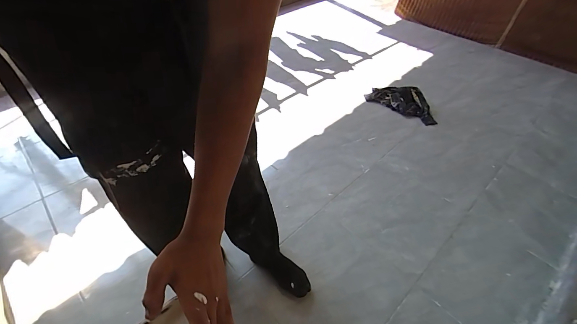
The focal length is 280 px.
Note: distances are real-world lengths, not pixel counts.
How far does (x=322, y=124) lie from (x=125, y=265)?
1.036 meters

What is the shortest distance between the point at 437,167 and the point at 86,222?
146.7cm

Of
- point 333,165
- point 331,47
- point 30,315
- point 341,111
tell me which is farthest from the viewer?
point 331,47

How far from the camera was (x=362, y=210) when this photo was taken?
1052 mm

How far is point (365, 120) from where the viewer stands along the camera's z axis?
144.2 cm

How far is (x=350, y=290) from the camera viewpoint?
2.789ft

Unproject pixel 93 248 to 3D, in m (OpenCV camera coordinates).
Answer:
(-0.683, 0.303, 0.970)

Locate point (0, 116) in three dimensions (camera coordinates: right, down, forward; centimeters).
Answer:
(-147.0, -23.4, 140.8)

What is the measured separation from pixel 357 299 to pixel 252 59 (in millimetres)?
776

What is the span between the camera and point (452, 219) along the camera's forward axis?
994mm

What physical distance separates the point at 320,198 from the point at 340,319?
1.419 ft

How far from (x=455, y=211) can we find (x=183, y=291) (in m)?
1.016

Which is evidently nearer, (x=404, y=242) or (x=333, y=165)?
(x=404, y=242)

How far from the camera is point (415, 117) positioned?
1.429m

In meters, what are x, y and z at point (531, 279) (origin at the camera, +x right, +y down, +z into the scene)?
(0.756, 0.365, 0.860)

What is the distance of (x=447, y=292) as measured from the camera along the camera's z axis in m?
0.848

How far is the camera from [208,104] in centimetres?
34.7

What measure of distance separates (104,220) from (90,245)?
0.097 meters

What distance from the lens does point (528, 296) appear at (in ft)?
2.734

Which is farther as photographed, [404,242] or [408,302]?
[404,242]

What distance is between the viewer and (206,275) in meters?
0.345

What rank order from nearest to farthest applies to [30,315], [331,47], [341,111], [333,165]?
[30,315] < [333,165] < [341,111] < [331,47]
